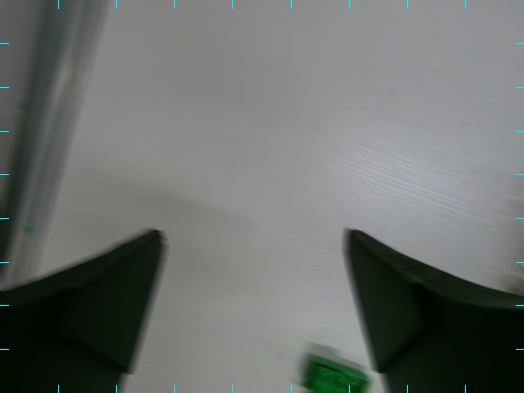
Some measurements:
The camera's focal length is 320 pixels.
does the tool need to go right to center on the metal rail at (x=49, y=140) no
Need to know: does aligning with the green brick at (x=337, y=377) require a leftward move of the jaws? no
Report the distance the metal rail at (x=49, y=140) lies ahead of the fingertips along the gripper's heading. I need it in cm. The remaining forward travel before the fingers are even with the metal rail at (x=49, y=140) is 19.9 centimeters.
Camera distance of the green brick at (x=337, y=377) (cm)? The green brick at (x=337, y=377) appears at a camera distance of 32.4 centimeters.
